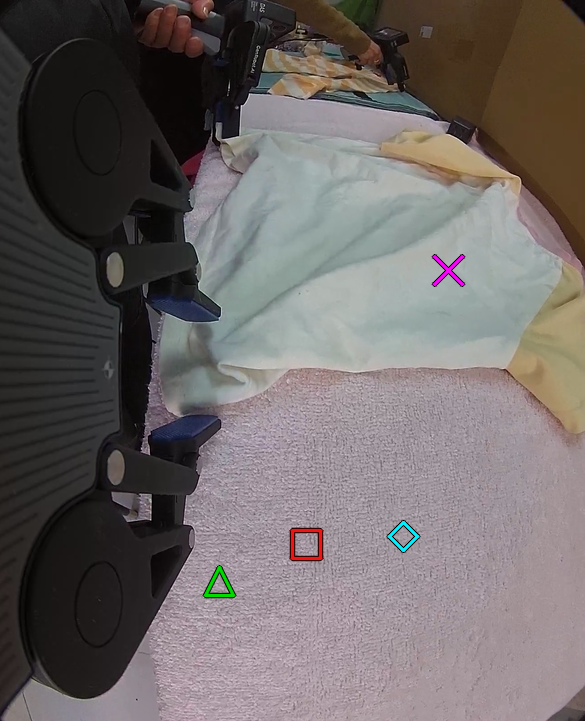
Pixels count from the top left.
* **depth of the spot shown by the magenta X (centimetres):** 23.4
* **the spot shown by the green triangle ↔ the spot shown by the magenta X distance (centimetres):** 25.9
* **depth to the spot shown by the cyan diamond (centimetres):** 15.0
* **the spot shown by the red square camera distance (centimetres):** 14.5
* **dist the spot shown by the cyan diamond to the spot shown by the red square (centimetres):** 5.1
